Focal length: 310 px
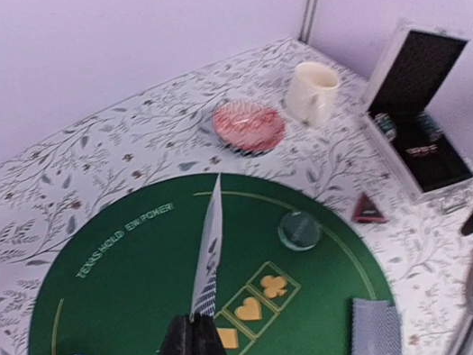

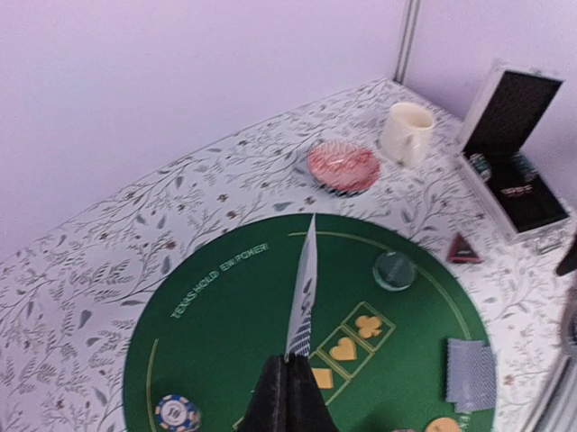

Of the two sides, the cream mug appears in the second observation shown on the right.
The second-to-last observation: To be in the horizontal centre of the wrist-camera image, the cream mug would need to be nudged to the left.
